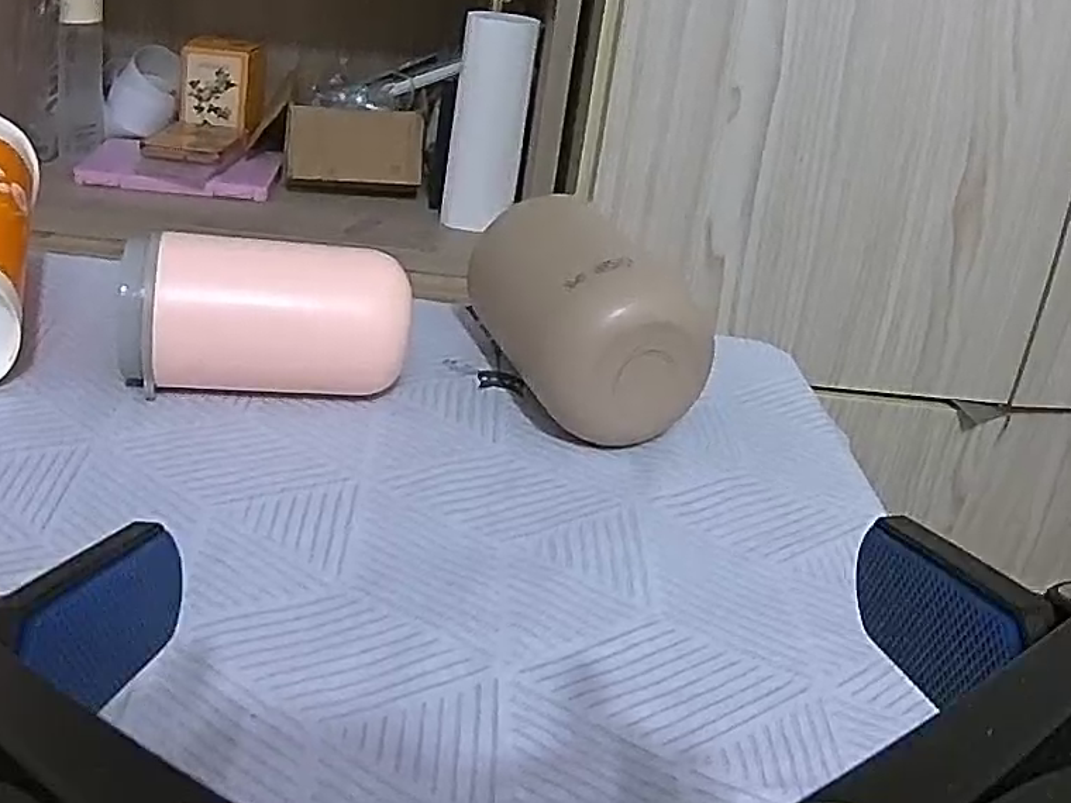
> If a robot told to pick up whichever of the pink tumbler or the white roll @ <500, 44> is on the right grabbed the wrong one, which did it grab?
the pink tumbler
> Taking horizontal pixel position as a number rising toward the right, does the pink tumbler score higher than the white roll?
no
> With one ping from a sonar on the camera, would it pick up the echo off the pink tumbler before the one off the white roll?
yes
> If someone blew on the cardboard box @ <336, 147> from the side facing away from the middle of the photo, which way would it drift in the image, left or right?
right
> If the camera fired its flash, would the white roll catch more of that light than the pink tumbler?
no
